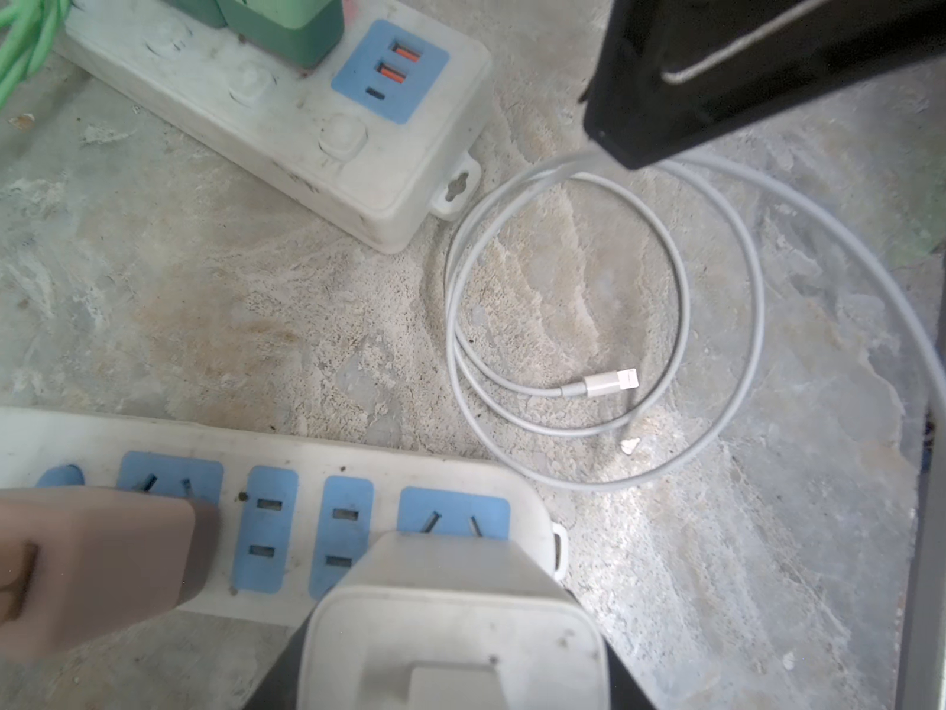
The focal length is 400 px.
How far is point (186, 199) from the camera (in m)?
0.17
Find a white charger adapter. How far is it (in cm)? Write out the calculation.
Location: (447, 619)
Endpoints: (310, 620), (594, 620)
Apparent span = 594 − 310 = 284 px
Real span ≈ 4.5 cm
Depth = focal length × real span / apparent span = 400 × 4.5 / 284 = 6.3 cm
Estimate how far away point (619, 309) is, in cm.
15.7
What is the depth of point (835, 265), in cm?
15.8
